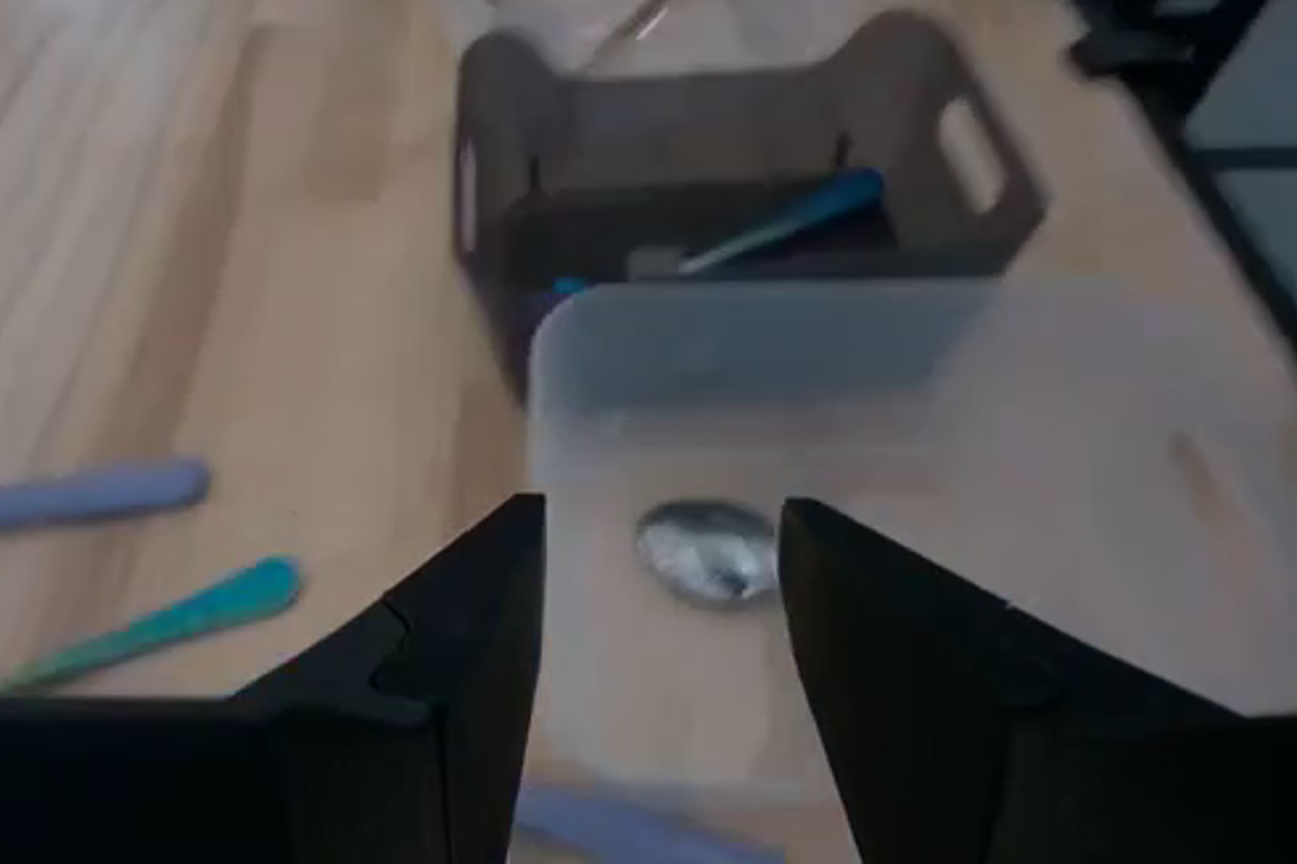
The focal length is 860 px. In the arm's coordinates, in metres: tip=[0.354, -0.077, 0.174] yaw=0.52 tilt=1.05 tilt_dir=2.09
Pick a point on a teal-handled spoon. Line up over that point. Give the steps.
Teal-handled spoon: at (257, 590)
Where the gripper would land: (639, 860)
Offset right in the picture ≈ -0.130 m
Offset up in the picture ≈ 0.081 m
Picture right, in the arm's axes = (cos(yaw), sin(yaw)) = (cos(0.52), sin(0.52)) = (0.868, 0.497)
Picture up, in the arm's axes = (-sin(yaw), cos(yaw)) = (-0.497, 0.868)
Move = offset right · picture right + offset up · picture up = -0.130 · (0.868, 0.497) + 0.081 · (-0.497, 0.868) = (-0.153, 0.006) m
Goal = tip + move = (0.354, -0.077) + (-0.153, 0.006) = (0.201, -0.071) m
Length of the move = √((-0.153)² + 0.006²) = 0.153 m
Lined up to begin with (within 0.02 m)? 0.153 ≥ 0.02, so no
